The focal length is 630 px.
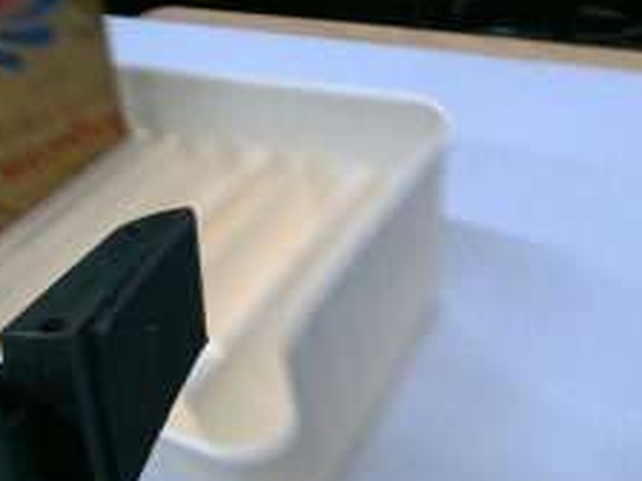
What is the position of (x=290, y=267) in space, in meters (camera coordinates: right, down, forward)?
(-0.011, 0.010, 0.237)

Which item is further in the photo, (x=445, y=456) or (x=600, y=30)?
(x=600, y=30)

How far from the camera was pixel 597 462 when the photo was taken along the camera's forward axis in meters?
0.211

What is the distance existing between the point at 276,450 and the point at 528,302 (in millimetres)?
144

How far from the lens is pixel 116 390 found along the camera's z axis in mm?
73

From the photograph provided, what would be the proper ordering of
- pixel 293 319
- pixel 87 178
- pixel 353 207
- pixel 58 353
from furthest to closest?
pixel 87 178, pixel 353 207, pixel 293 319, pixel 58 353

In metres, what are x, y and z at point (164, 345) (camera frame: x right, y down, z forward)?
(-0.021, 0.014, 0.086)

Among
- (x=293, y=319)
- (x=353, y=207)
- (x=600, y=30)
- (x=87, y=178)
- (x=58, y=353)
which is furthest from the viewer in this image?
(x=600, y=30)

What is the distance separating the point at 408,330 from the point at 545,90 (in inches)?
9.36

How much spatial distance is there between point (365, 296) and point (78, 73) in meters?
0.165

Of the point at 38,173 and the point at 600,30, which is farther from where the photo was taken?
the point at 600,30

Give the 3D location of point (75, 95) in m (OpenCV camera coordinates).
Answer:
(-0.104, -0.062, 0.274)

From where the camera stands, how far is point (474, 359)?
0.253m

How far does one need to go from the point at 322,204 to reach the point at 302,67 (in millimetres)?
257

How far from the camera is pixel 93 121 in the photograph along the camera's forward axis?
11.30 inches

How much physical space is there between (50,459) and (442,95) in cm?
39.0

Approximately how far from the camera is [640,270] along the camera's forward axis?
272 millimetres

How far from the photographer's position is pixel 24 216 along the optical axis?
0.910 feet

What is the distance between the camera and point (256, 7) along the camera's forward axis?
162.8cm

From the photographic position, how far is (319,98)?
25.9 cm

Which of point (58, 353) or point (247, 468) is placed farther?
point (247, 468)

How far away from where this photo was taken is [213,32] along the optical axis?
0.581m
